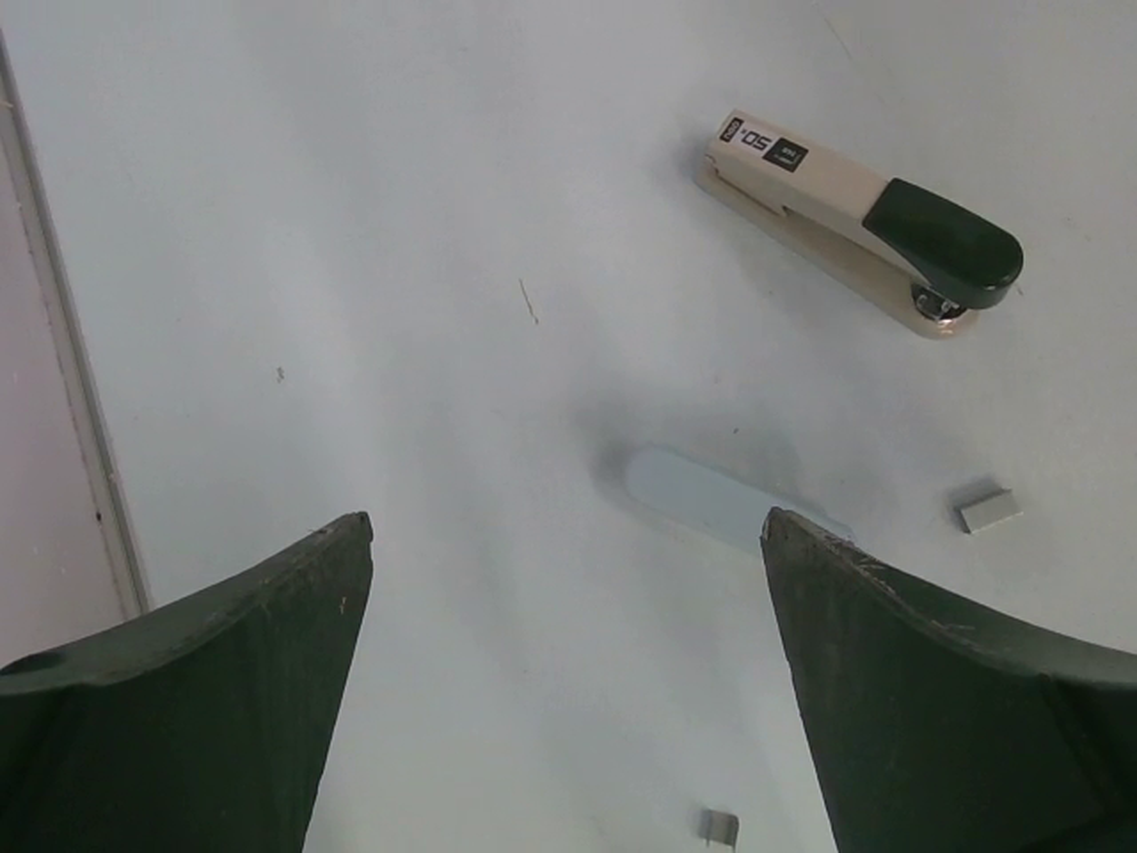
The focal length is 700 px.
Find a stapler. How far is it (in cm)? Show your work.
Location: (930, 262)
Endpoints: (711, 143), (997, 302)
Size in the image = sqrt((997 - 711)^2 + (302 - 143)^2) = 327 px
True size ≈ 14.2 cm
Distance = focal length * true size / size in the image = 700 * 14.2 / 327 = 30.4 cm
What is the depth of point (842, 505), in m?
0.332
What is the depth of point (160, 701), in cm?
7.2
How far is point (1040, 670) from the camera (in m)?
0.069
